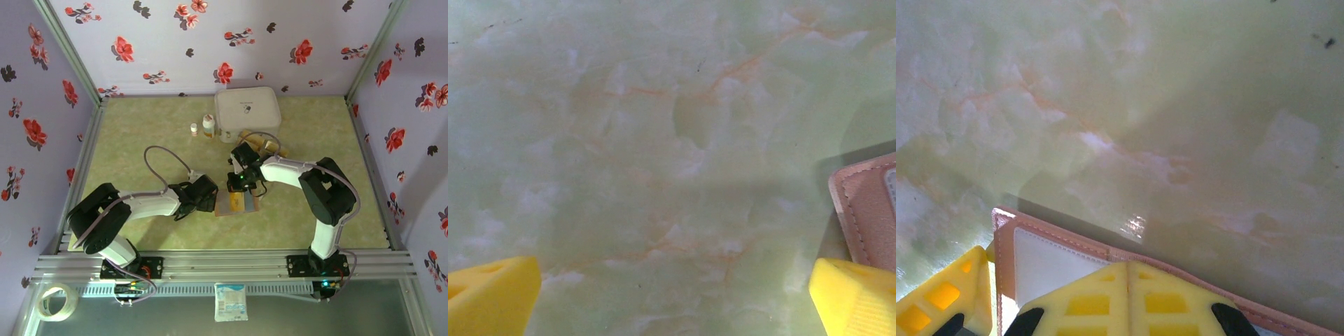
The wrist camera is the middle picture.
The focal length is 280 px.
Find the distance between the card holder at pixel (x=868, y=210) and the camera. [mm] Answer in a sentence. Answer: From the viewpoint of this photo, the card holder at pixel (x=868, y=210) is 94 millimetres away.
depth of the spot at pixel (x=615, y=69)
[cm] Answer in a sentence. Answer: Relative to the camera, the spot at pixel (x=615, y=69) sits at a depth of 10.3 centimetres.
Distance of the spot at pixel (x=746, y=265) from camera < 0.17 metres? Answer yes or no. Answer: yes
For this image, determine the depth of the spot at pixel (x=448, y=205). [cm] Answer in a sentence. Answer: The range from the camera to the spot at pixel (x=448, y=205) is 10.3 centimetres.
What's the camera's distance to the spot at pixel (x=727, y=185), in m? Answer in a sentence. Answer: Along the camera's viewing axis, the spot at pixel (x=727, y=185) is 0.097 metres out.
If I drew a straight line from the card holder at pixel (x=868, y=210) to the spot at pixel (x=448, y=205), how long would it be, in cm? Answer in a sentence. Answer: The card holder at pixel (x=868, y=210) and the spot at pixel (x=448, y=205) sit about 15.2 centimetres from each other.
